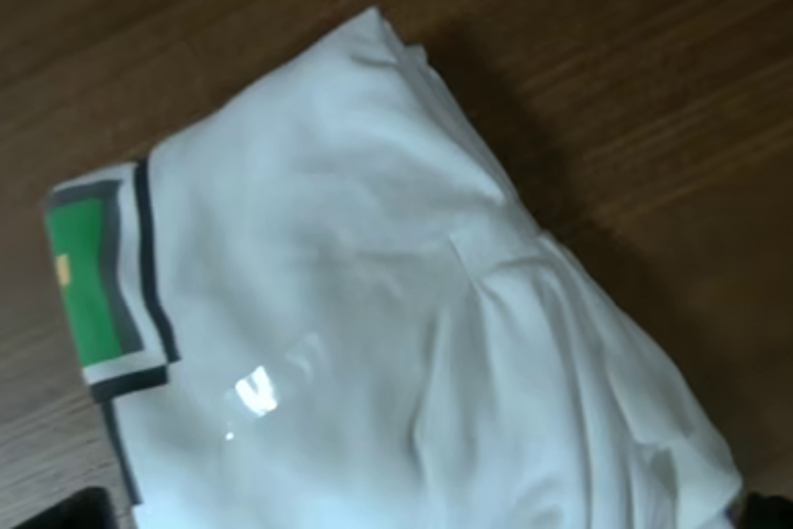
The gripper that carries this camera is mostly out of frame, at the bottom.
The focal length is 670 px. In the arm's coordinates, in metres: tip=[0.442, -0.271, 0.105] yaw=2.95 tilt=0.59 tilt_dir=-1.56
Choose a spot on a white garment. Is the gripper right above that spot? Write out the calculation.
White garment: pixel (438, 480)
Going straight down, the gripper lands at: (487, 455)
Gap right in the image ≈ -0.014 m
Gap up in the image ≈ -0.007 m
Image right, in the arm's axes = (cos(yaw), sin(yaw)) = (cos(2.95), sin(2.95)) = (-0.982, 0.190)
Image up, in the arm's axes = (-sin(yaw), cos(yaw)) = (-0.190, -0.982)
Move = gap right × image right + gap up × image up = -0.014 × (-0.982, 0.190) + (-0.007) × (-0.190, -0.982) = (0.015, 0.004) m
Goal = tip + move = (0.442, -0.271) + (0.015, 0.004) = (0.457, -0.267) m
Length of the move = √(0.015² + 0.004²) = 0.016 m
Lined up (within 0.02 m)? 0.016 < 0.02, so yes
